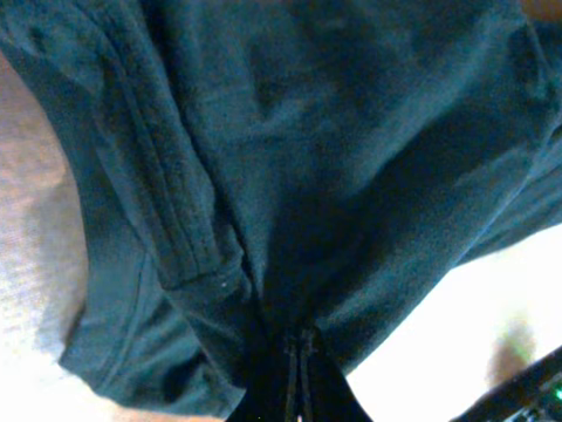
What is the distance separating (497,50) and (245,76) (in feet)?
0.408

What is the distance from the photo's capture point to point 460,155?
0.582ft

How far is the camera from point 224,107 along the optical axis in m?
0.136

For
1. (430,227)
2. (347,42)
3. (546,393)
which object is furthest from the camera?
(546,393)

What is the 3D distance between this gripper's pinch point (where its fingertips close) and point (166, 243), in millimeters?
71

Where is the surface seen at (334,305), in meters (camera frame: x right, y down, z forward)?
(0.023, 0.041, 0.165)

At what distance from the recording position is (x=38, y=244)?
0.436 feet

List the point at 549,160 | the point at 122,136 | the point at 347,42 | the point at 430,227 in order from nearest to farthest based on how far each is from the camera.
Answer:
the point at 122,136, the point at 347,42, the point at 430,227, the point at 549,160

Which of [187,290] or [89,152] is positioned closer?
[89,152]

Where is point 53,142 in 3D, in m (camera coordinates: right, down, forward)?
(-0.069, -0.021, 0.120)

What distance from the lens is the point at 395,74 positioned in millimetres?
156

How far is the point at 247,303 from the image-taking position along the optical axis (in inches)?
6.32

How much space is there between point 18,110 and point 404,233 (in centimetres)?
14.9

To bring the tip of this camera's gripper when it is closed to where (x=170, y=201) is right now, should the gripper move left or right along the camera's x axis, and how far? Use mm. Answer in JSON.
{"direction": "left", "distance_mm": 44}

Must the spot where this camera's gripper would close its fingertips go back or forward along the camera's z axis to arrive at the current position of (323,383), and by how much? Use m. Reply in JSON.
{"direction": "back", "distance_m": 0.031}

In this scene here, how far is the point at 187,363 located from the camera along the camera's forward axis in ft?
0.606

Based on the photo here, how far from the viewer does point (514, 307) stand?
351 mm

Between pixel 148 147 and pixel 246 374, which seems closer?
pixel 148 147

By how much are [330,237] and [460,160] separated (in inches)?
2.88

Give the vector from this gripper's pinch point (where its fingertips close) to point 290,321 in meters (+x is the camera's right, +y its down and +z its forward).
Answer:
(0.000, 0.014, 0.070)

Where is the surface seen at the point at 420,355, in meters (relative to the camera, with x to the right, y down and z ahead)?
(0.118, 0.122, 0.311)

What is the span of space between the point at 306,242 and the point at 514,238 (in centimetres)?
18.4

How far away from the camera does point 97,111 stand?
12.0cm

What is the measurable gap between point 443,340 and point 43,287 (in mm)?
296

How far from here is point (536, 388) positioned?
46.3cm

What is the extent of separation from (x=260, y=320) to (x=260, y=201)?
0.051 m
